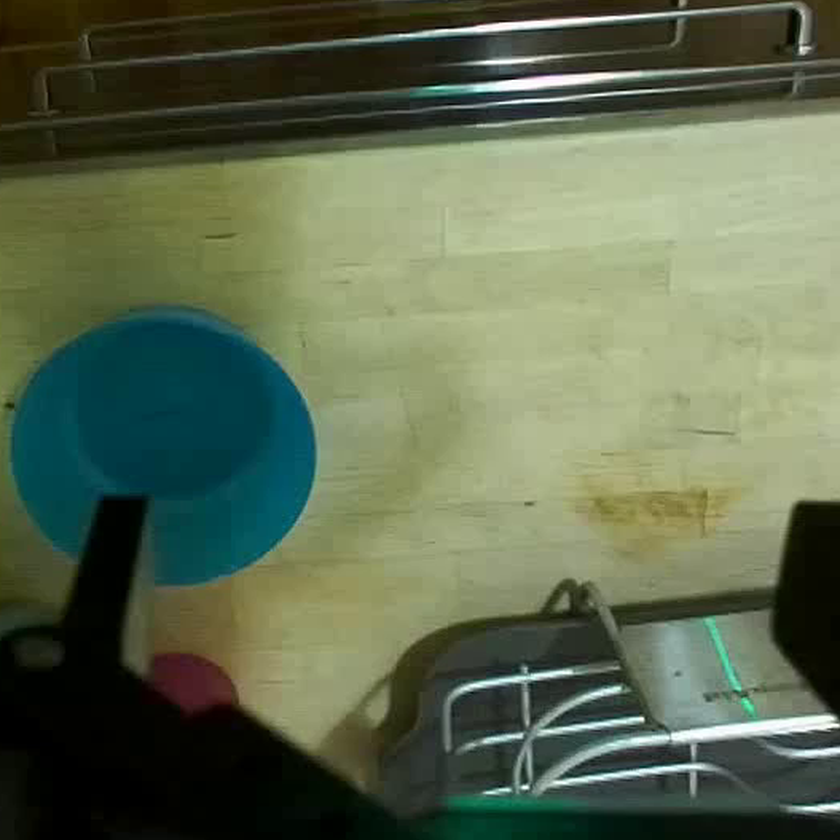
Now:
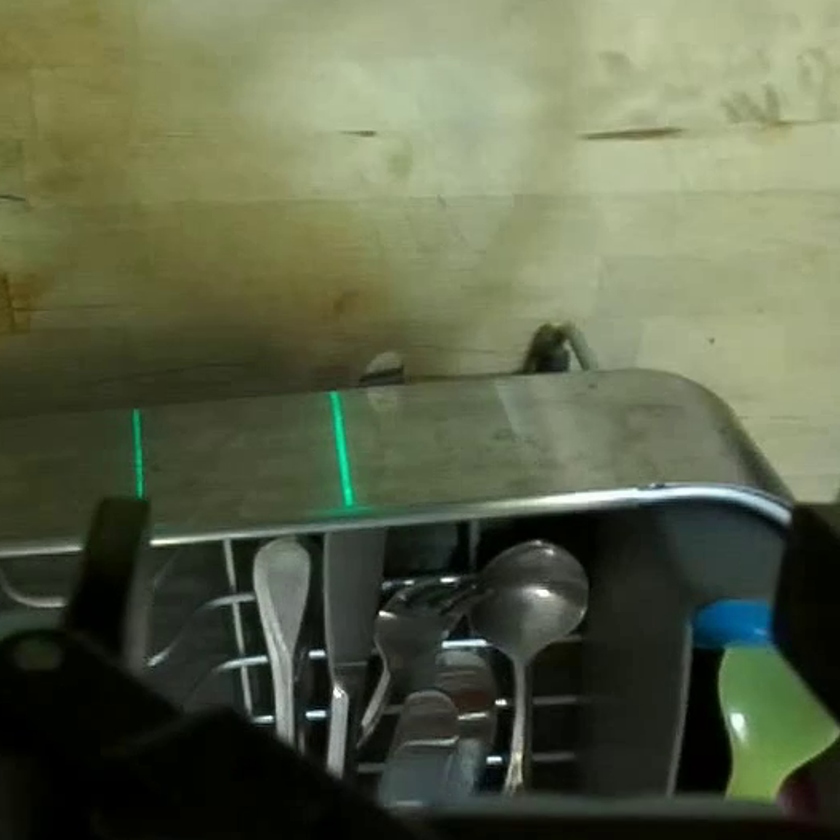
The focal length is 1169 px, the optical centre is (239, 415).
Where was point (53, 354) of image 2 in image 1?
[728, 550]
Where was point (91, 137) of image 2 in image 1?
[797, 387]
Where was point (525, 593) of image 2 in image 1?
out of view
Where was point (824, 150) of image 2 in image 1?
out of view
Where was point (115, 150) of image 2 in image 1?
[813, 395]
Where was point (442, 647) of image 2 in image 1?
out of view
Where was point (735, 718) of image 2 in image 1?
out of view
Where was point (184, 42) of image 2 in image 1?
out of view
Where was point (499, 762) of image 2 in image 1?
out of view
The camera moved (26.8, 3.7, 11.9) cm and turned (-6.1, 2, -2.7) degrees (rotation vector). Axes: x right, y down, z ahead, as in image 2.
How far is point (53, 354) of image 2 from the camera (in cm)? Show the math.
Same point in image 1: (728, 550)
Lens distortion: small
Without the rotation = (728, 550) rotated by (6.1, -2, 2.7) degrees = (673, 445)
Disparity in x = 673 - 53 = 620 px
Pixels from centre = 673 - 239 = 434 px
Depth = (focal length * move right - pixels from centre * move ahead) / disparity = (1169 * 26.8 - 434 * 11.9) / 620 = (31329.2 - 5164.6) / 620 = 26164.6 / 620 = 42.2 cm
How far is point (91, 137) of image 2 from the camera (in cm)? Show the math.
Same point in image 1: (797, 387)
Lens distortion: small
Without the rotation = (797, 387) rotated by (6.1, -2, 2.7) degrees = (755, 288)
Disparity in x = 755 - 91 = 664 px
Pixels from centre = 755 - 239 = 516 px
Depth = (focal length * move right - pixels from centre * move ahead) / disparity = (1169 * 26.8 - 516 * 11.9) / 664 = (31329.2 - 6140.4) / 664 = 25188.8 / 664 = 37.9 cm
